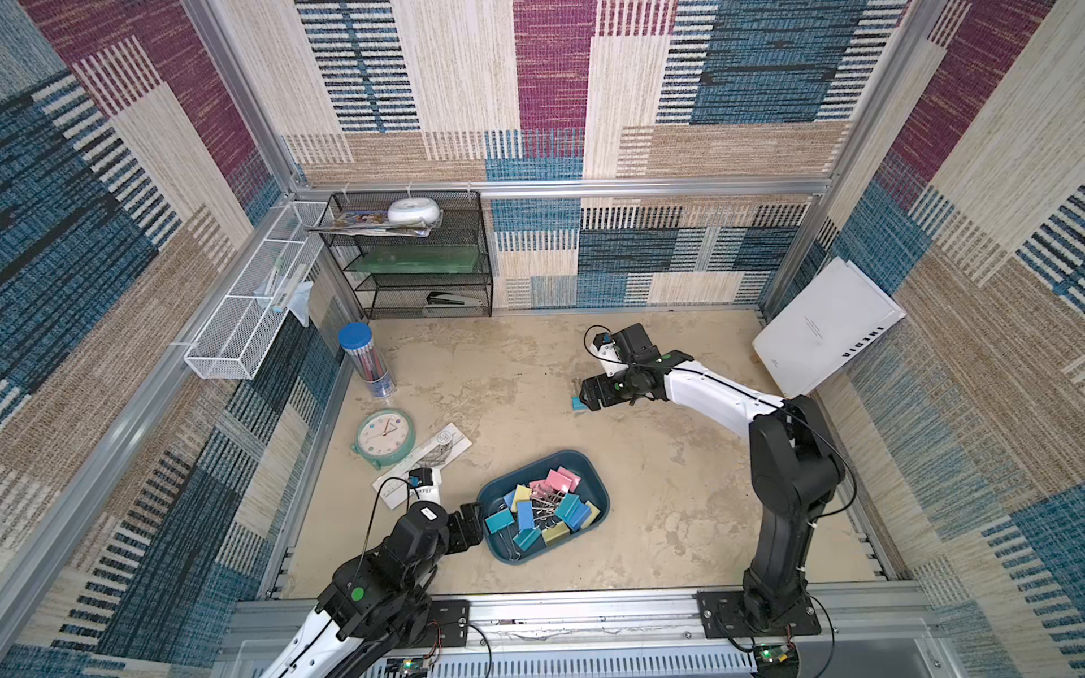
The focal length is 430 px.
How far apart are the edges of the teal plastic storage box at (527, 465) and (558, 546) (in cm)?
16.2
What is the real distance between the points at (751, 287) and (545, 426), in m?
0.721
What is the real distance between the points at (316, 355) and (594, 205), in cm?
77.1
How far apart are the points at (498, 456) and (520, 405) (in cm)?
14.2
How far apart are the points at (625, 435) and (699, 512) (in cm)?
21.8
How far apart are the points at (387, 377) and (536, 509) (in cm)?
47.3
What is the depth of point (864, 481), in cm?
91.4
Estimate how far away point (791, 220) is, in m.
1.055
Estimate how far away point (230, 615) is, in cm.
75.6
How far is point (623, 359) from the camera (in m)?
0.787
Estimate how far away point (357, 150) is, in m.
0.895
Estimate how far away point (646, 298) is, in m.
1.252
